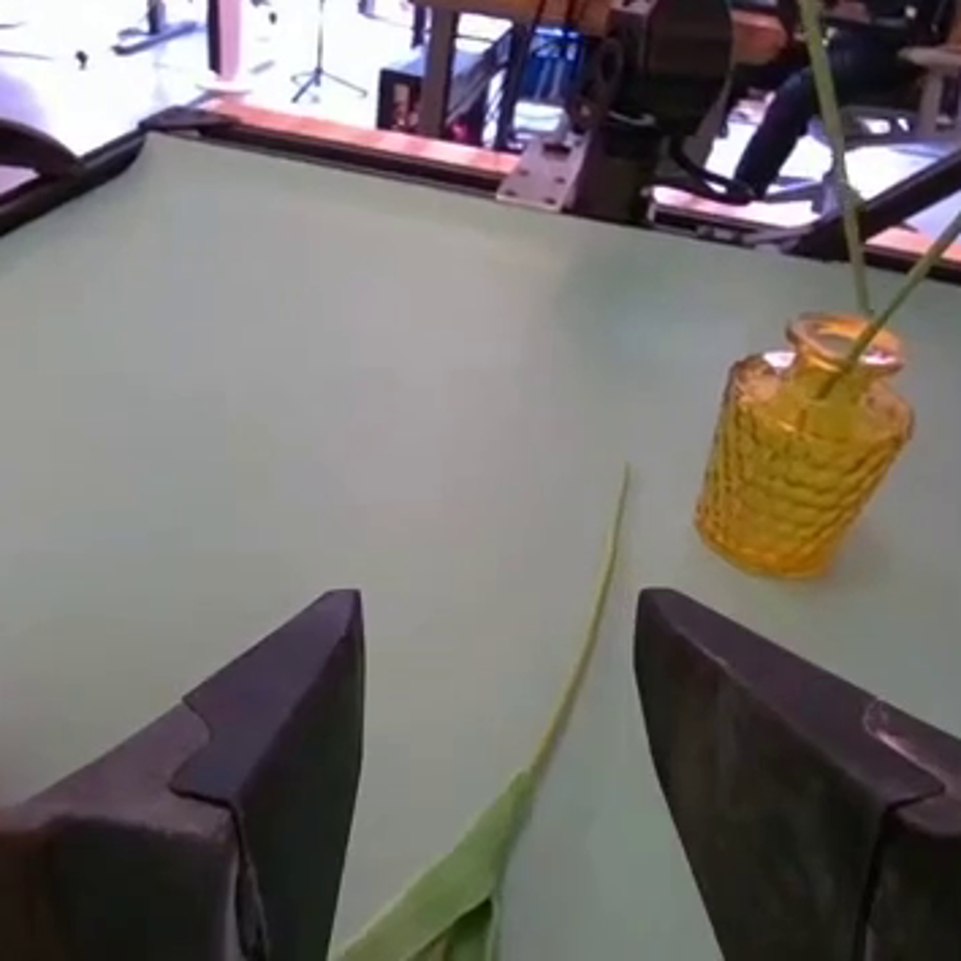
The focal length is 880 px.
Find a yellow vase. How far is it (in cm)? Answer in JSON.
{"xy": [810, 441], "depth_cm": 33.2}
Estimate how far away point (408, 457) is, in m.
0.409
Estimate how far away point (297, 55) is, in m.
3.562
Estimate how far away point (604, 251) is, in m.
0.620
